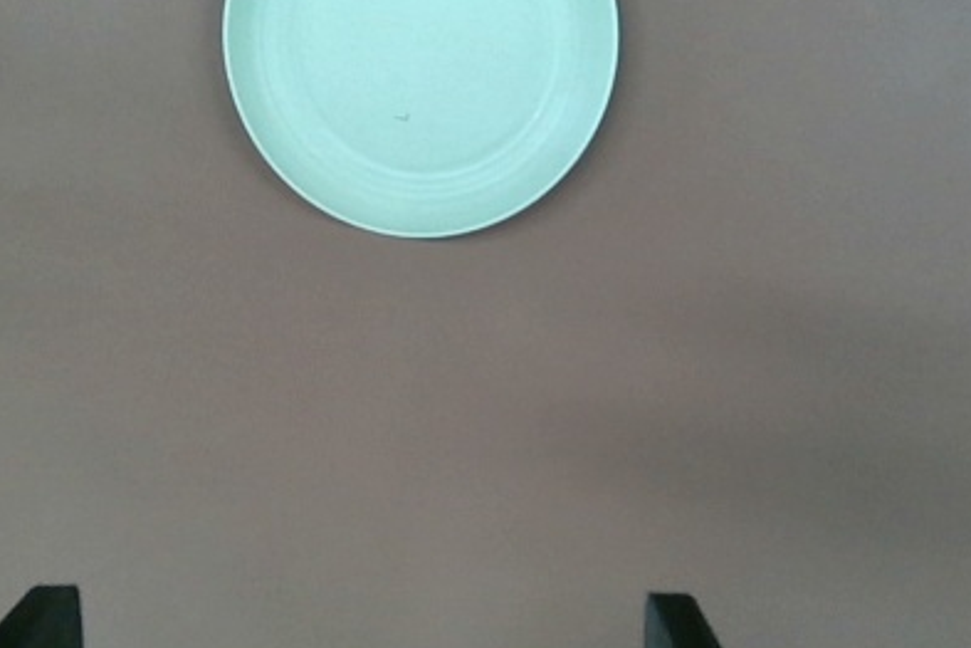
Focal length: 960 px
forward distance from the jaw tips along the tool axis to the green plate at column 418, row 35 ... 16.6 inches.
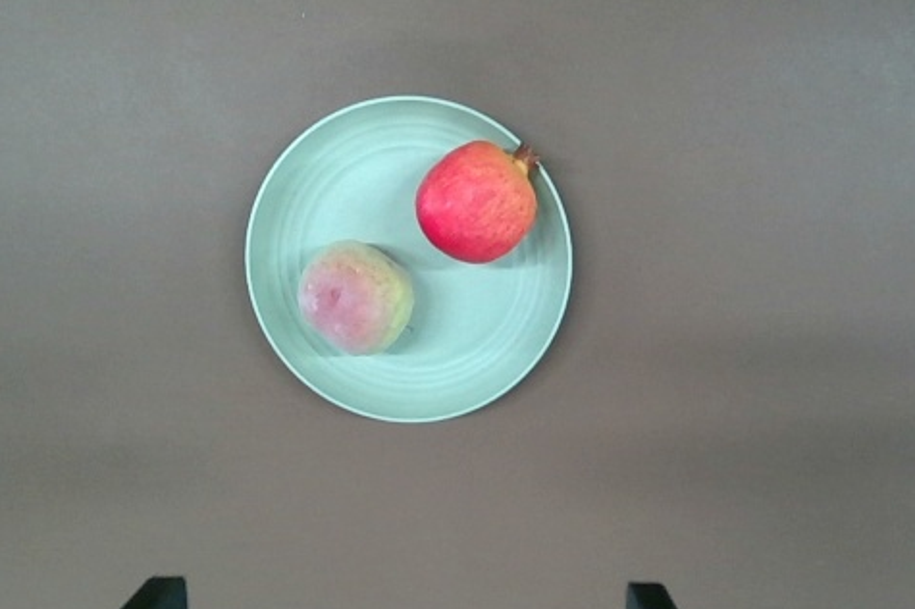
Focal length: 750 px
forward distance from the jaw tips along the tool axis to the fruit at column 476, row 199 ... 12.1 inches.
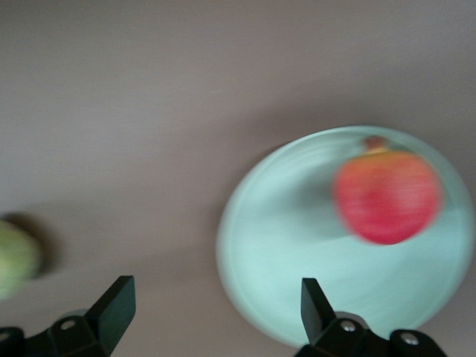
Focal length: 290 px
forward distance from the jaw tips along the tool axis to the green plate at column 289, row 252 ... 5.1 inches.
